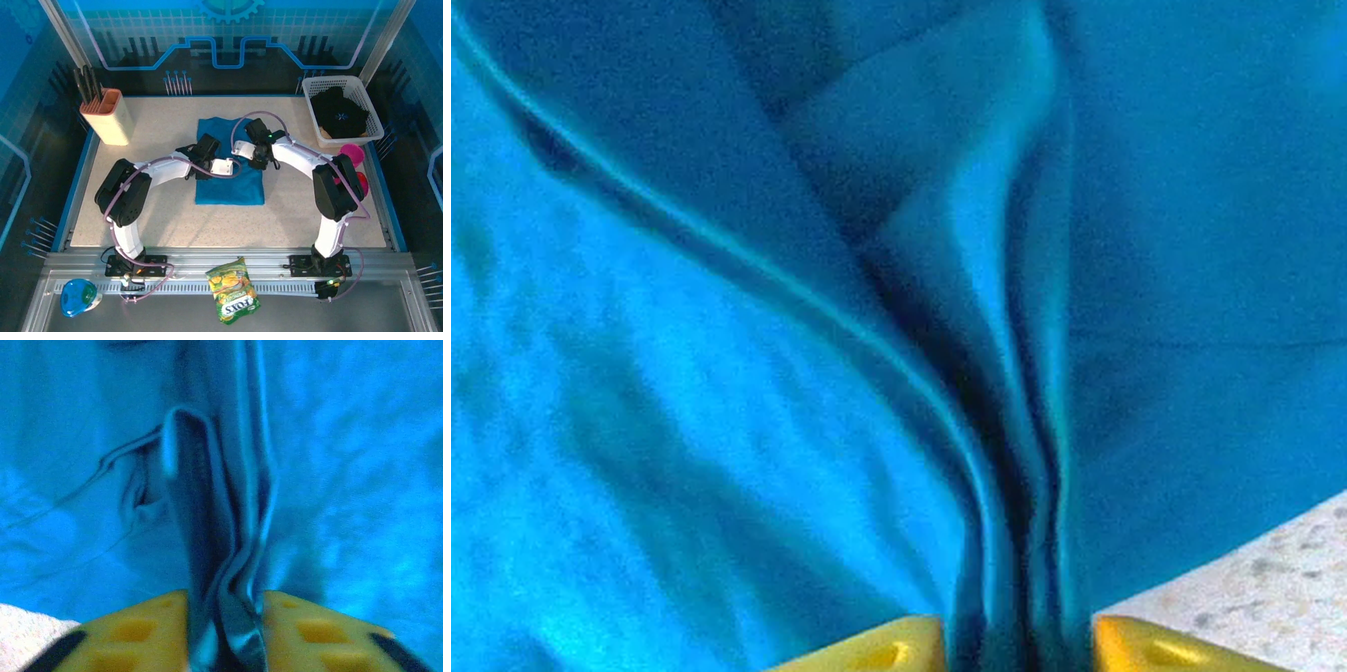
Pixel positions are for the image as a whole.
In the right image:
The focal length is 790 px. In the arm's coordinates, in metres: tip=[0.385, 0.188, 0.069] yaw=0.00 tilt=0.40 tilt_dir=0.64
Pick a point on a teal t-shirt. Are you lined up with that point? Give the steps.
Teal t-shirt: pixel (1005, 479)
Going straight down, the gripper lands at: (949, 539)
Offset right in the image ≈ 0.010 m
Offset up in the image ≈ 0.008 m
Image right, in the arm's axes = (cos(yaw), sin(yaw)) = (cos(0.00), sin(0.00)) = (1.000, 0.000)
Image up, in the arm's axes = (-sin(yaw), cos(yaw)) = (0.000, 1.000)
Move = offset right × image right + offset up × image up = 0.010 × (1.000, 0.000) + 0.008 × (0.000, 1.000) = (0.010, 0.008) m
New position = tip + move = (0.385, 0.188) + (0.010, 0.008) = (0.395, 0.196) m
Distance to move = √(0.010² + 0.008²) = 0.013 m
Lined up (within 0.02 m)? 0.013 < 0.02, so yes
